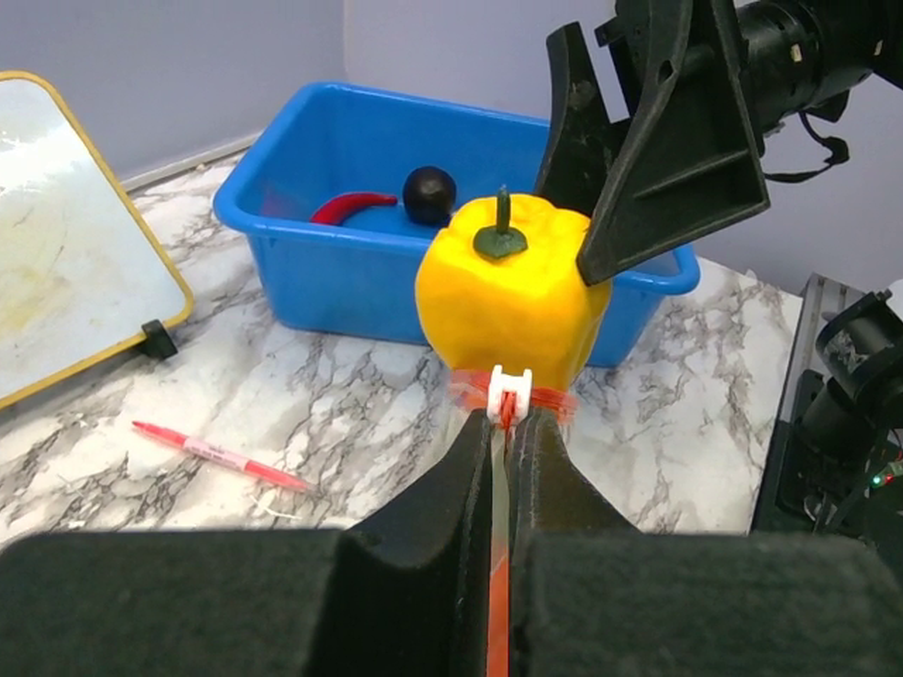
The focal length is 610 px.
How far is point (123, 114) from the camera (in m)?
0.65
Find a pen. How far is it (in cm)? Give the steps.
Pixel: (219, 454)
Edges: (133, 423), (315, 492)
Size in the image = sqrt((315 - 133)^2 + (492 - 423)^2) = 195 px
Real size ≈ 14.3 cm
Distance from the camera = focal length * real size / size in the image = 610 * 14.3 / 195 = 44.7 cm
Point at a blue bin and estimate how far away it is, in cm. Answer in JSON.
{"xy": [347, 289], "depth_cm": 50.3}
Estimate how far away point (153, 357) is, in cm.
48.2
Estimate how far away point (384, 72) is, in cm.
91.9
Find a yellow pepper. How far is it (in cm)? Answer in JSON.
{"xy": [508, 302], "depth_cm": 22.1}
